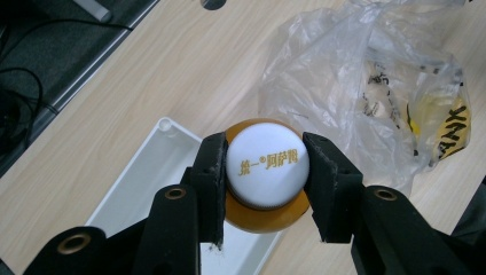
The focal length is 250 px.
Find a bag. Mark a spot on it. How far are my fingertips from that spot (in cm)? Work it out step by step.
Where the fingertips would meet: pixel (264, 154), depth ≈ 11.4 cm
Bag: pixel (358, 67), depth ≈ 30.9 cm
Ahead = object depth - fingertip depth = 30.9 - 11.4 = 19.5 cm
Right of the fingertips ≈ 13.4 cm
Down from the fingertips ≈ -9.6 cm
Distance = √(ahead² + right² + down²) = √(19.5² + 13.4² + (-9.6)²) = 25.5 cm
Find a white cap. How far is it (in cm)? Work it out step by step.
Pixel: (267, 157)
Edge pixels: (267, 123), (267, 207)
Size in pixels = 207 - 123 = 84 px
Real size ≈ 3.0 cm
Distance from the camera = focal length · real size / size in pixels = 250 · 3.0 / 84 = 8.9 cm
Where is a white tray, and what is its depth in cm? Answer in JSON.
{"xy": [166, 154], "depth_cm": 38.0}
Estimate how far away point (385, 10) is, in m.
0.35
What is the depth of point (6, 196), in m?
0.41
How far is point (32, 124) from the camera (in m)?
1.22
